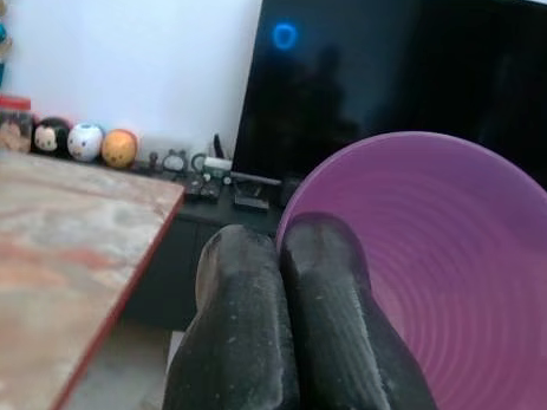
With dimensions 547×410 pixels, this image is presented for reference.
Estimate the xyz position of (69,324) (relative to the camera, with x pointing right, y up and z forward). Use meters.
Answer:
(-0.173, -0.101, 0.395)

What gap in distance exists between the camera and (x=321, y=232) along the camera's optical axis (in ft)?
0.301

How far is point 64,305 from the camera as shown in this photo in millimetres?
422

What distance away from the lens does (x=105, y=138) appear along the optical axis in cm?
147.3

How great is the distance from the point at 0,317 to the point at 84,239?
7.30 inches

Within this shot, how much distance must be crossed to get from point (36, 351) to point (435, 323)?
12.64 inches

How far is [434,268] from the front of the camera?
0.143m

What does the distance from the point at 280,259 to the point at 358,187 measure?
0.045 metres

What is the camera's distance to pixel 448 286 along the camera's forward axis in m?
0.141

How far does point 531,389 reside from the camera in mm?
111

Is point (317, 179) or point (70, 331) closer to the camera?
point (317, 179)

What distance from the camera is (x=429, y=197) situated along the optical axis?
13.4cm

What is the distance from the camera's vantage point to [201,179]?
145.4cm

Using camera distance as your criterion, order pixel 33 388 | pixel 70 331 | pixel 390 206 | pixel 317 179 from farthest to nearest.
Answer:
1. pixel 70 331
2. pixel 33 388
3. pixel 390 206
4. pixel 317 179

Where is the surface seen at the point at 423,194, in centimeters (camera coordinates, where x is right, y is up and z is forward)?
(4.0, 0.3, 13.3)

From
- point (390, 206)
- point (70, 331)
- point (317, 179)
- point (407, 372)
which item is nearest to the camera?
point (407, 372)

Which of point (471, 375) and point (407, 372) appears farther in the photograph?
point (471, 375)

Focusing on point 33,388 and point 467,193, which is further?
point 33,388

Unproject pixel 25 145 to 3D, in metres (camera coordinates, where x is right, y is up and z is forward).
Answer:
(-0.736, 0.175, 1.398)

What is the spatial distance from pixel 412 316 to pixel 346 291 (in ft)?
0.276

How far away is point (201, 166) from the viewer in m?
1.518

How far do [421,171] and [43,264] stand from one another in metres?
0.462

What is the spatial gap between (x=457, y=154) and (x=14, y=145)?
1500mm
